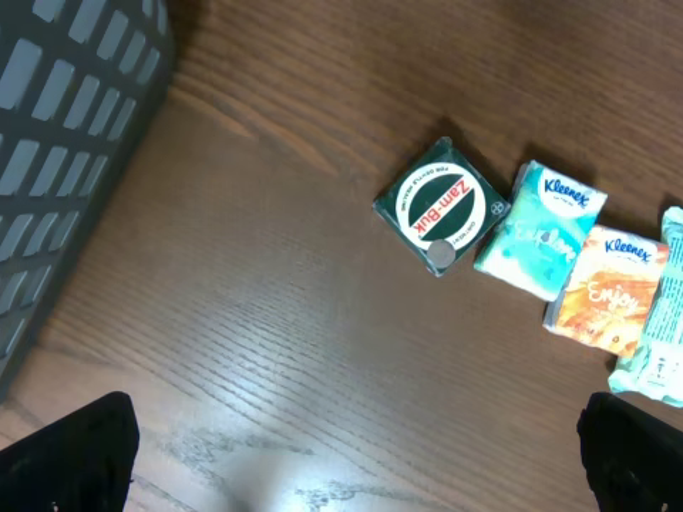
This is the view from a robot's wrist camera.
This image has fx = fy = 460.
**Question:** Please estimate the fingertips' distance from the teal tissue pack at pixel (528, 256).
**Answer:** I estimate 0.217 m.

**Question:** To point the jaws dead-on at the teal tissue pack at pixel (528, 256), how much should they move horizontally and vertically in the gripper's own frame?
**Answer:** Shift 0.107 m to the right and 0.051 m down.

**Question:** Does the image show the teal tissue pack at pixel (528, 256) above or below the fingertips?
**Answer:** The teal tissue pack at pixel (528, 256) appears above the fingertips in the image.

